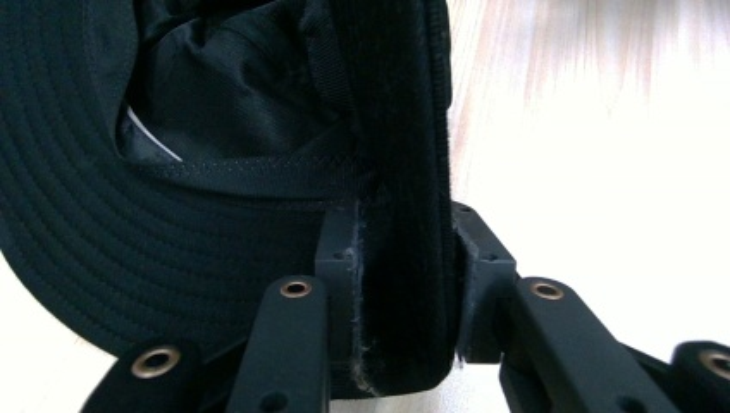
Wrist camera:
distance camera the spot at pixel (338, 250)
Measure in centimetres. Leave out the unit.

8.0

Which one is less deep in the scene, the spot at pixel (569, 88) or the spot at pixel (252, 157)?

spot at pixel (252, 157)

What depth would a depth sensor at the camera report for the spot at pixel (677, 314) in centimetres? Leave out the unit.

13.6

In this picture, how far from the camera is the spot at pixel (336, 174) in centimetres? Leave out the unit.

14.8

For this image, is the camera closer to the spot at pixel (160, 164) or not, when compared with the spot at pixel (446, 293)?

no

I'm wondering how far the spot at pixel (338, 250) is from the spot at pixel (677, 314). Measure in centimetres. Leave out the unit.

13.6

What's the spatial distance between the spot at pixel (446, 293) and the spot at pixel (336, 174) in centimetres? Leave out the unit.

8.0

